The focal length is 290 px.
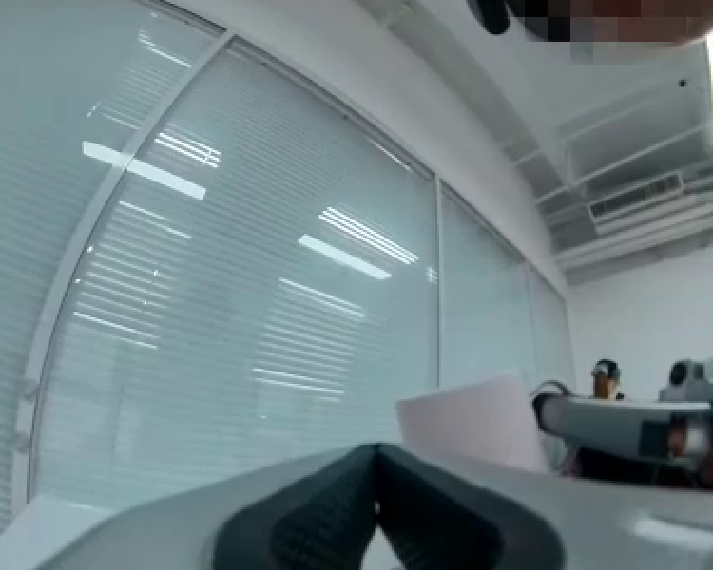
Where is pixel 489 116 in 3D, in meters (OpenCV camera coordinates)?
(1.132, -1.464, 2.167)

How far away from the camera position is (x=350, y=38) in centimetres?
133.5

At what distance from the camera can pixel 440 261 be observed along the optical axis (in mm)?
1259

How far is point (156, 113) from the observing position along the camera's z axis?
628mm

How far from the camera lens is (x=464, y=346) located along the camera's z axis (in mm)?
1220

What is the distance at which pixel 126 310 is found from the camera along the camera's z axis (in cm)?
50.7

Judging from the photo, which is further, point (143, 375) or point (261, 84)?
point (261, 84)

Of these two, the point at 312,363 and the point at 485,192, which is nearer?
the point at 312,363

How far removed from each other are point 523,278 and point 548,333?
0.546 metres

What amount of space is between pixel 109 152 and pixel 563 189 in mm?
3157

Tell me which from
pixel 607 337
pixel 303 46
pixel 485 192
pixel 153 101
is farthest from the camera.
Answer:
pixel 607 337

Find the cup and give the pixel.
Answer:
(478,420)

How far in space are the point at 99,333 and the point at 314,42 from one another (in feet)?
4.711

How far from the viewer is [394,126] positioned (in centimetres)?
131.7

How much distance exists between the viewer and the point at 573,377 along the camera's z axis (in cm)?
228.8

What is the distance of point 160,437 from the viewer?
0.477m

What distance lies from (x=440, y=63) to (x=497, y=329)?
197.5cm

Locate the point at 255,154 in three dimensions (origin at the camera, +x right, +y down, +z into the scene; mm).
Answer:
(-307, -402, 819)
